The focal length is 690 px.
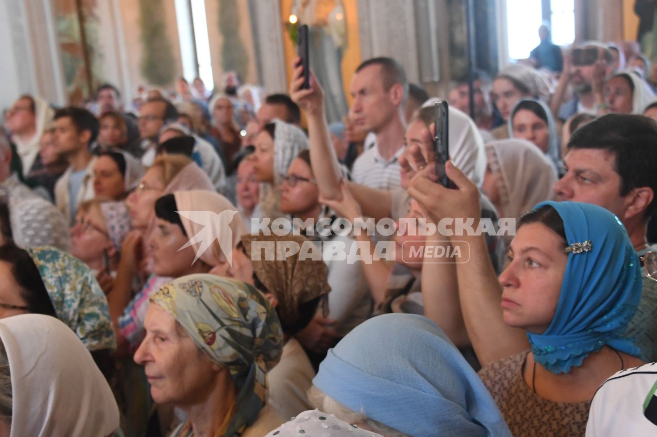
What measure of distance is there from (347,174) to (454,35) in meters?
4.79

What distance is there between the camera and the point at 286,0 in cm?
1027

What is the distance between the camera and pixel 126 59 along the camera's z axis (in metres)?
13.2

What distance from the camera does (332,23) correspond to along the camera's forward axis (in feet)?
30.1

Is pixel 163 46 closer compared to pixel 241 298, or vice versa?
pixel 241 298

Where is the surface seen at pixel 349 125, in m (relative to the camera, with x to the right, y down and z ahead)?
(0.16, -0.70, 5.27)

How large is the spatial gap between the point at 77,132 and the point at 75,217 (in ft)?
4.68

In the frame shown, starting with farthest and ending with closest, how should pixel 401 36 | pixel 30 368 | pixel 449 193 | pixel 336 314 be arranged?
1. pixel 401 36
2. pixel 336 314
3. pixel 449 193
4. pixel 30 368

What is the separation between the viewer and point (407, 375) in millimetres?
1340

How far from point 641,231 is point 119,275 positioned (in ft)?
7.50

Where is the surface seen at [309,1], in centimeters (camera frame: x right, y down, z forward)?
(-26, -298, 963)

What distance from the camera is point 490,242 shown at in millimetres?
2356

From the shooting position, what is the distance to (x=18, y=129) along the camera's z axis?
21.5 ft

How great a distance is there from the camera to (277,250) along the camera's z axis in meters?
2.42

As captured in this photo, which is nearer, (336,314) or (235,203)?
(336,314)

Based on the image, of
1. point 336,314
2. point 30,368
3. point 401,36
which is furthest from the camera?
point 401,36

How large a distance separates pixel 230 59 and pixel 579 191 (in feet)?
38.8

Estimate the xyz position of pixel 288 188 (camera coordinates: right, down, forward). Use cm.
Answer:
(-18, -14, 315)

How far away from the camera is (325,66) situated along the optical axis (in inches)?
366

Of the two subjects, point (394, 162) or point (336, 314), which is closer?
point (336, 314)

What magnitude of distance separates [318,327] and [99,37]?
37.4ft

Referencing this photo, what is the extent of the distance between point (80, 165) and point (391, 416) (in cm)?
436

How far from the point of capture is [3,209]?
3.38 metres
